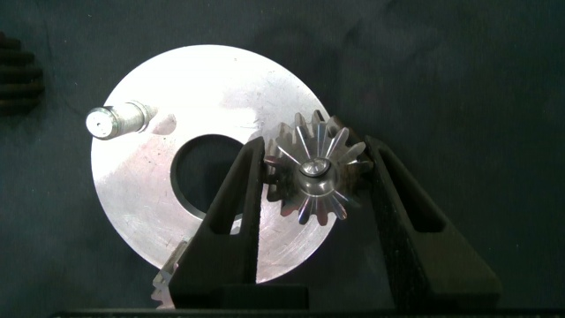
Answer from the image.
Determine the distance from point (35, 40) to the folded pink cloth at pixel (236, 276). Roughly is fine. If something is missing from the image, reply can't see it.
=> can't see it
